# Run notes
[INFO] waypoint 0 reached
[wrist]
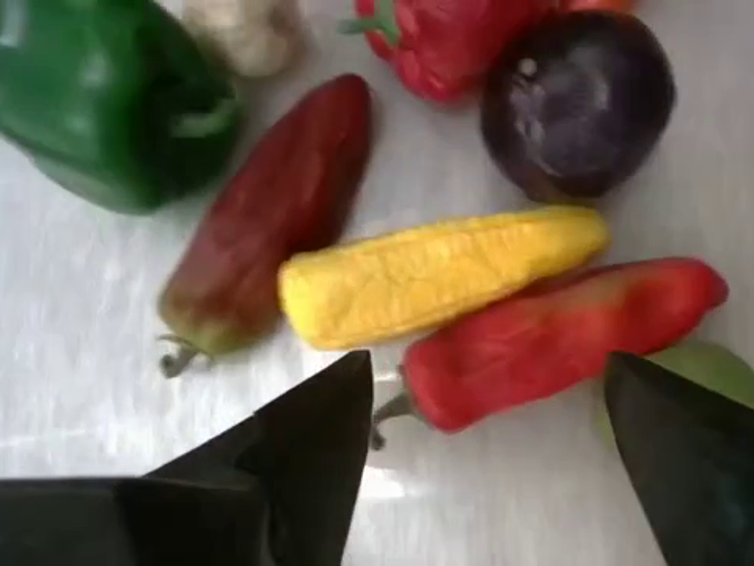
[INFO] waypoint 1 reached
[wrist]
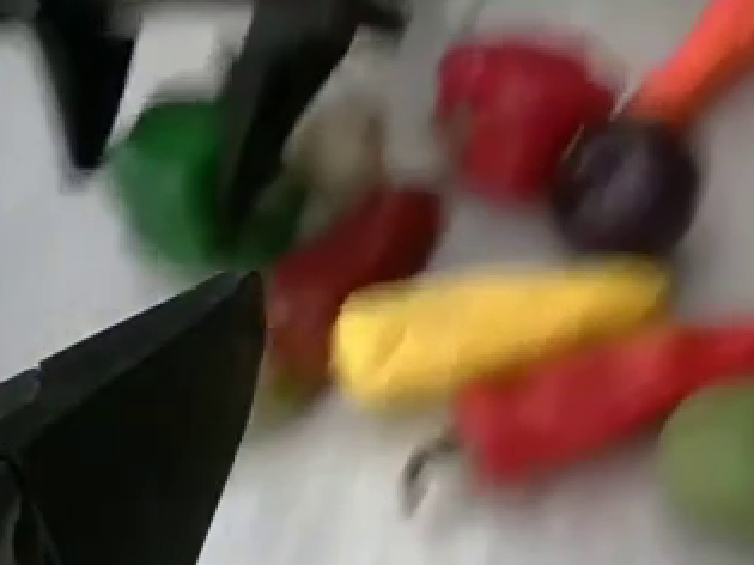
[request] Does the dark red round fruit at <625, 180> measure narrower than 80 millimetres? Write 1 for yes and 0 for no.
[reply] 1
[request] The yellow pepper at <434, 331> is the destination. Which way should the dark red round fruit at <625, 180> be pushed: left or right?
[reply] left
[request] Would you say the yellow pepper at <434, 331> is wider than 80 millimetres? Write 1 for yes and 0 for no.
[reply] 0
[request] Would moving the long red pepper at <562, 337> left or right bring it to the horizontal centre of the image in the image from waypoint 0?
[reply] left
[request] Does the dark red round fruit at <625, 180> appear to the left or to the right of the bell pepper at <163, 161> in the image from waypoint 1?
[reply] right
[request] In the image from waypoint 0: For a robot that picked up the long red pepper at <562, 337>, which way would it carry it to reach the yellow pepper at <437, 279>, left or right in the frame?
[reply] left
